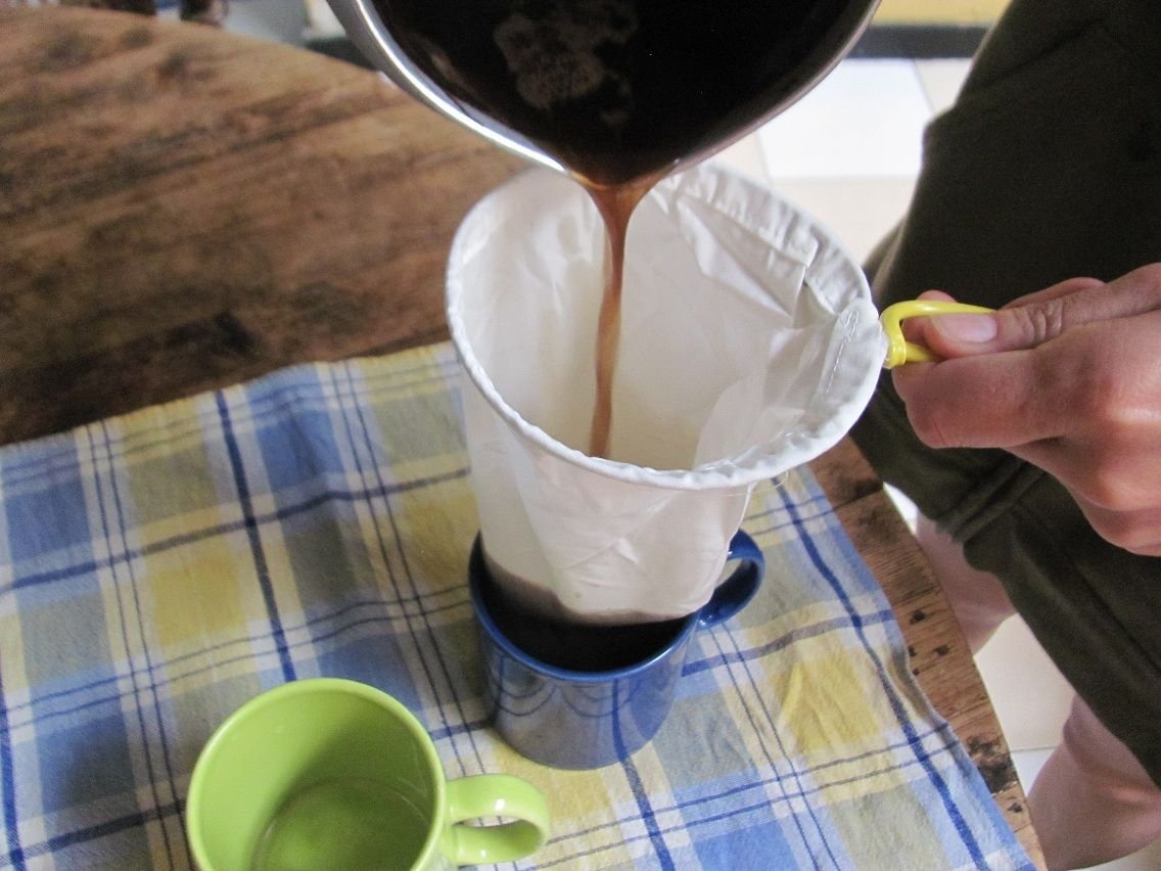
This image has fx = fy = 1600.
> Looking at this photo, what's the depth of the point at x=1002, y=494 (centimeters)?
67.0 cm.
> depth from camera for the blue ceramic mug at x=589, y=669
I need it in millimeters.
567 mm.
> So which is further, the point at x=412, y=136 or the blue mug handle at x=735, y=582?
The point at x=412, y=136.
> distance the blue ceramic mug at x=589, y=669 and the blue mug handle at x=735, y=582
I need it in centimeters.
7.2 cm.
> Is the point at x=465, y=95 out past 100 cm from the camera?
No.
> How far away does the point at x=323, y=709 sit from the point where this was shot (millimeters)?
528 mm.
